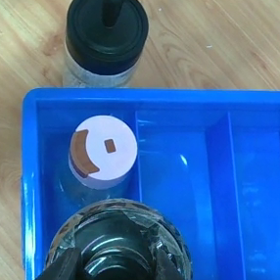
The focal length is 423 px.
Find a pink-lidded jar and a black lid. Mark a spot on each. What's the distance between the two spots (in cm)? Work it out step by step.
Pink-lidded jar: pixel (103, 153), depth: about 29.2 cm
Black lid: pixel (117, 228), depth: about 14.5 cm
Difference in the image plane: about 4.6 cm
Depth difference = 29.2 - 14.5 = 14.7 cm
Straight-line distance = sqrt(difference in the image plane^2 + depth difference^2) = sqrt(4.6^2 + 14.7^2) = 15.4 cm
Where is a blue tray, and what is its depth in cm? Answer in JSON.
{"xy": [268, 168], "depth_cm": 43.1}
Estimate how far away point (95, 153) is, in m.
0.291
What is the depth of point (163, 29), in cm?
43.8
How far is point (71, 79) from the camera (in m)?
0.359
